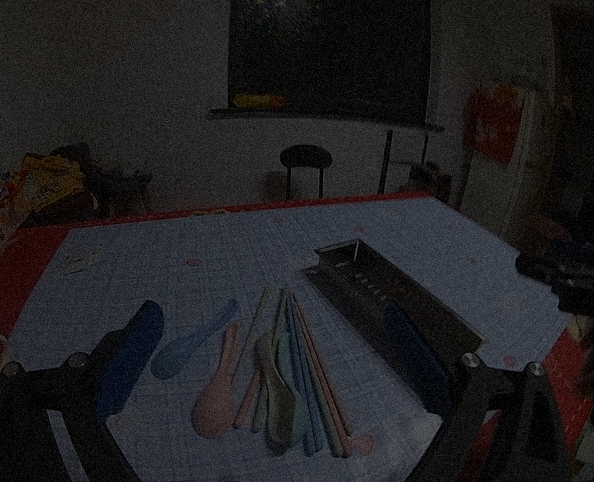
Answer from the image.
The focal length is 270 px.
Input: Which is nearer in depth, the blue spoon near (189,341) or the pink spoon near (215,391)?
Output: The pink spoon.
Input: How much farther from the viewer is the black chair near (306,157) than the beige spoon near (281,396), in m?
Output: 0.992 m.
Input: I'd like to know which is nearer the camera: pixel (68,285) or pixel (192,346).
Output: Pixel (192,346).
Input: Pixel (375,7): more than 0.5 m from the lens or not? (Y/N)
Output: Y.
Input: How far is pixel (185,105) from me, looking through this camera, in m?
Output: 1.085 m.
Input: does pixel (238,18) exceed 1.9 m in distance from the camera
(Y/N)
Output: N.
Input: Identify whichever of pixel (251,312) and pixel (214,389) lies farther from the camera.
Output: Pixel (251,312).
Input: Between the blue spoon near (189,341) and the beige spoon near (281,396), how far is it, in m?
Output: 0.124 m.
